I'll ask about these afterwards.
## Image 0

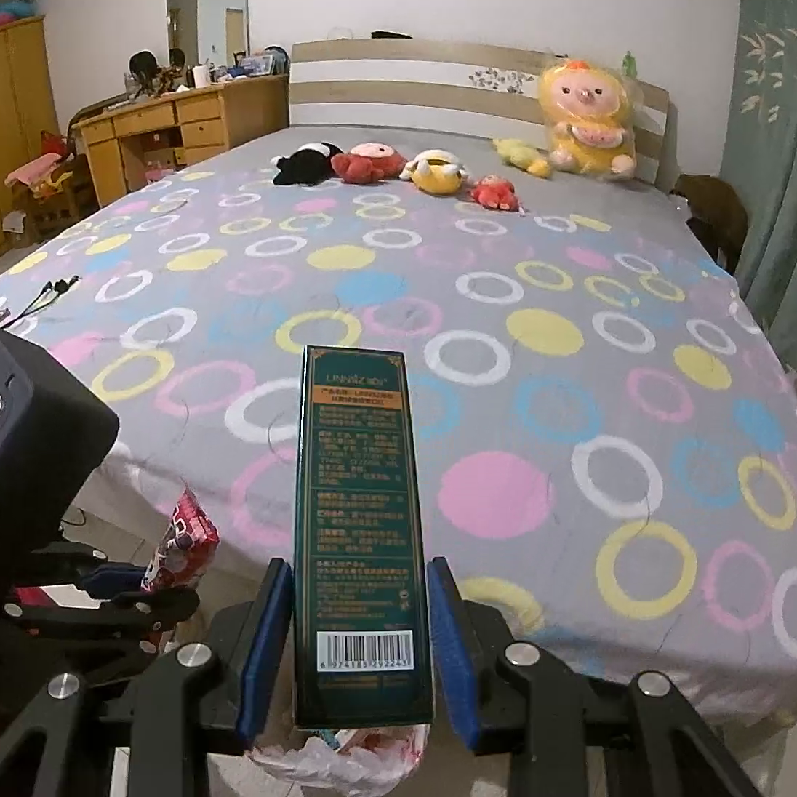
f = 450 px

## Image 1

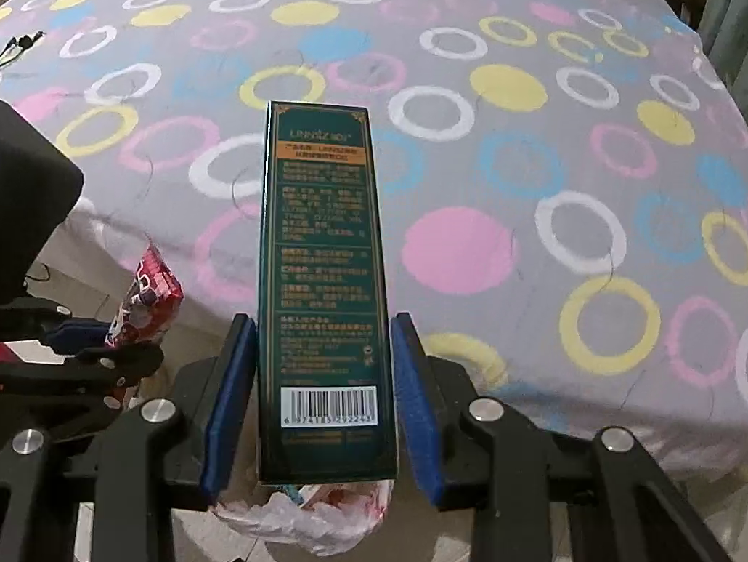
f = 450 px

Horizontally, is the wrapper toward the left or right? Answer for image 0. Left.
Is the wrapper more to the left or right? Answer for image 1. Left.
